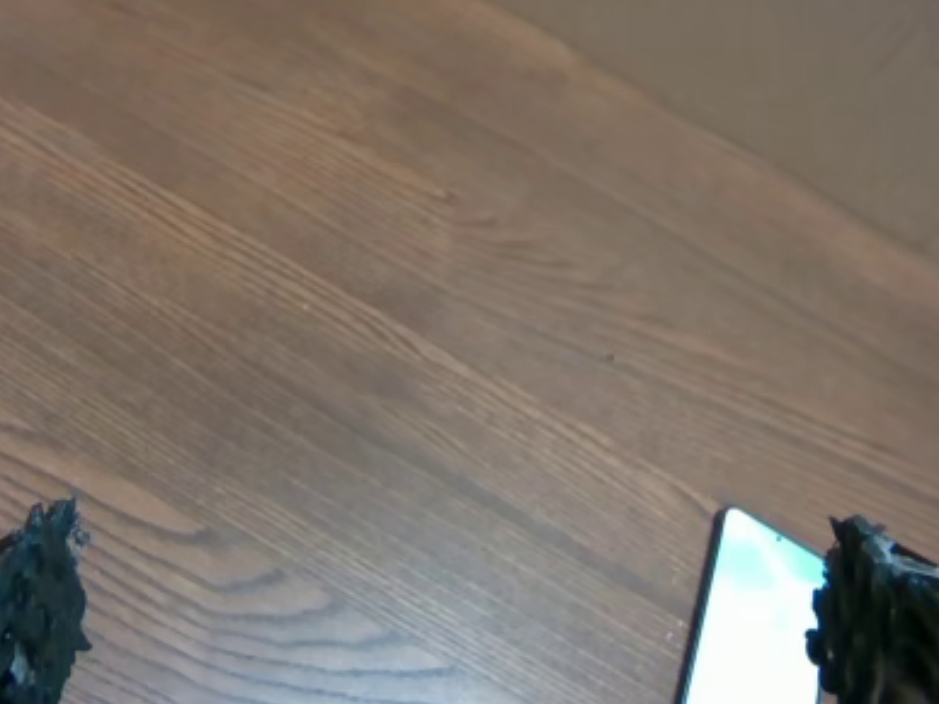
Q: Give the lateral move that would center the gripper on the phone. No need to be exact.
A: Right by 16 cm.
Q: Point the gripper at the phone: going by the camera picture, up or down?
A: Down.
Q: If we only count the gripper's forward direction, how far is the phone from the fingertips? No need to be exact.
A: About 21 cm.
